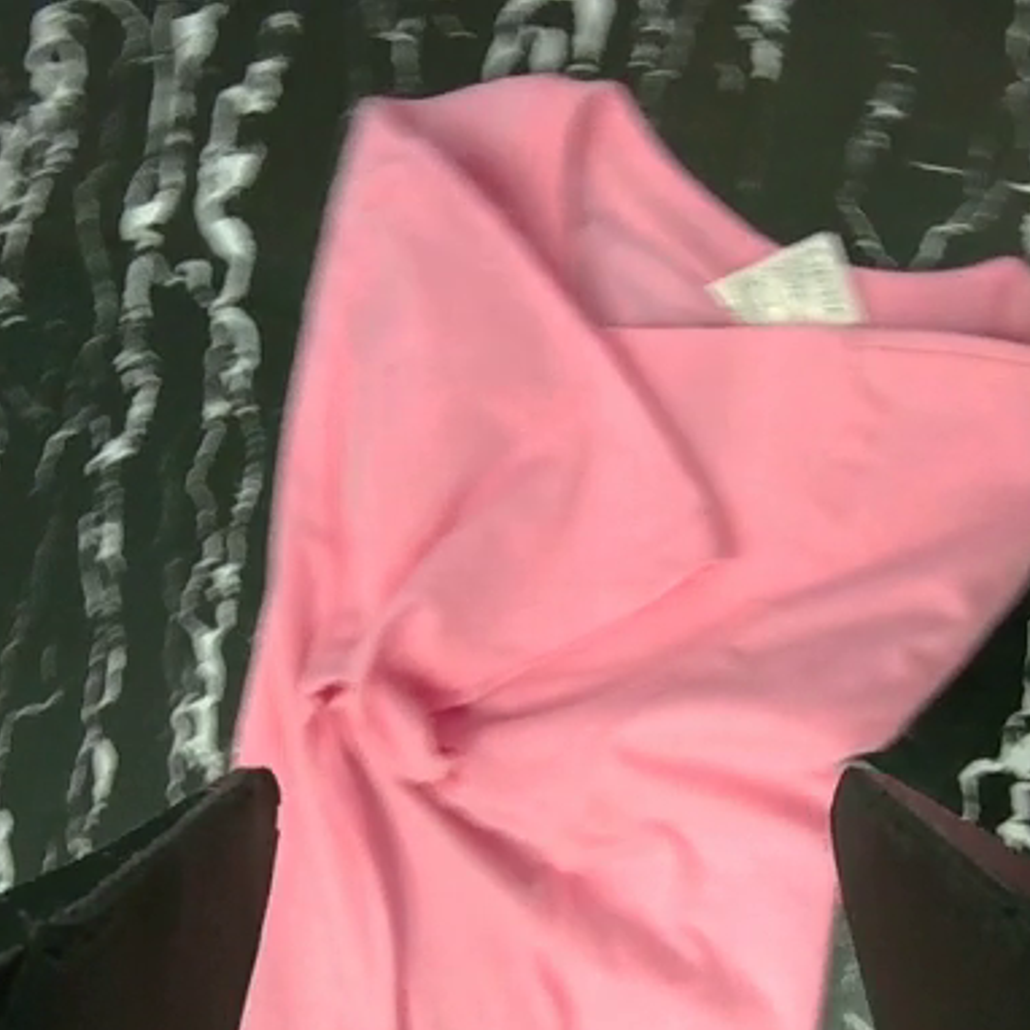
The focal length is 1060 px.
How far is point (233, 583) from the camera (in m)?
0.435
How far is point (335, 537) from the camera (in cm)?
41.3
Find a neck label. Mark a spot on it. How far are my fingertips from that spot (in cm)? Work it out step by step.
Where the fingertips would meet: pixel (550, 793), depth ≈ 14.9 cm
Neck label: pixel (783, 279), depth ≈ 34.5 cm
Ahead = object depth - fingertip depth = 34.5 - 14.9 = 19.6 cm
Right of the fingertips ≈ 7.4 cm
Down from the fingertips ≈ -14.3 cm
Total distance = sqrt(ahead^2 + right^2 + down^2) = sqrt(19.6^2 + 7.4^2 + (-14.3)^2) = 25.4 cm
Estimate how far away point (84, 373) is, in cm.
45.9
